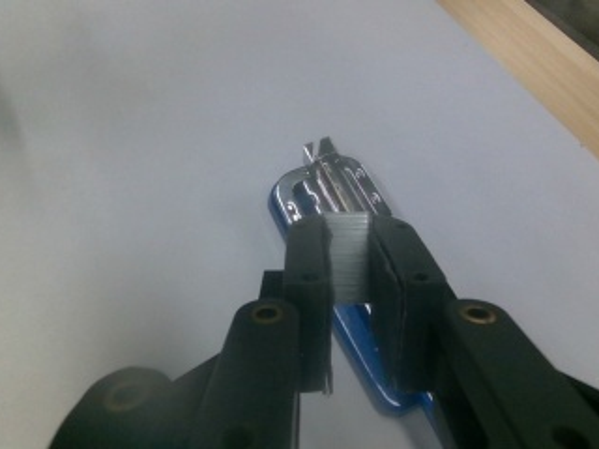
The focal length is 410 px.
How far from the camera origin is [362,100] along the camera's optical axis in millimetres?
271

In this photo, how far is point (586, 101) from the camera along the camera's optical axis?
30.2cm

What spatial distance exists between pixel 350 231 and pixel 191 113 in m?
0.202

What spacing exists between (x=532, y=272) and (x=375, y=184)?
0.097m

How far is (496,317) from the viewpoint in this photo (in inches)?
2.60

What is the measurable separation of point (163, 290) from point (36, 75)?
19.1 cm

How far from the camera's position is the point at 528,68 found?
318 mm

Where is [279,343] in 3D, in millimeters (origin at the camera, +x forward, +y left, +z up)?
(61, 3, -18)

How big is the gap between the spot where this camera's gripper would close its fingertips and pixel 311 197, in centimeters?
9.7

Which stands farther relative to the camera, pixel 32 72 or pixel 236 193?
pixel 32 72

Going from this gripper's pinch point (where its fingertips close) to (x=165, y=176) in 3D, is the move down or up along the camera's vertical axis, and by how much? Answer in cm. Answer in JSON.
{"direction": "up", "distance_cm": 3.4}

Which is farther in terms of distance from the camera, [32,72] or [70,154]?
[32,72]

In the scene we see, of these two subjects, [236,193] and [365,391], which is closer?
[365,391]

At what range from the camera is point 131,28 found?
30.5 cm

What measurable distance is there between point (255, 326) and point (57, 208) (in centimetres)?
21.2

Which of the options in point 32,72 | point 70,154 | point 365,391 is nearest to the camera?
point 365,391

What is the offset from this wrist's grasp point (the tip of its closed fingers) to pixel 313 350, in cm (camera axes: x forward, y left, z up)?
(-3.9, 0.9, -1.6)

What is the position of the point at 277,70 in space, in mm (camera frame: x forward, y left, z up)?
(285, 15, 108)

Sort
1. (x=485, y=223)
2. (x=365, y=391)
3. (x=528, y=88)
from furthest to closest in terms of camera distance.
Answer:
1. (x=528, y=88)
2. (x=485, y=223)
3. (x=365, y=391)

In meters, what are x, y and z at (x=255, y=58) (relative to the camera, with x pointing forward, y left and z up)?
(0.290, 0.031, 0.118)

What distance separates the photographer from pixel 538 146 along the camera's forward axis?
253mm

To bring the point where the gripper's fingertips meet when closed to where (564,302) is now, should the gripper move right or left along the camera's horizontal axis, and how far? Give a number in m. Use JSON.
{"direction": "right", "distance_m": 0.125}

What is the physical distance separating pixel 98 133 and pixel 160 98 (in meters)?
0.045

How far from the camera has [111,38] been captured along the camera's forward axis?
0.300m

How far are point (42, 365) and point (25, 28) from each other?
0.834 ft

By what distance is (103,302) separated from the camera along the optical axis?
20.5 centimetres

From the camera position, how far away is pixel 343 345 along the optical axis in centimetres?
19.4
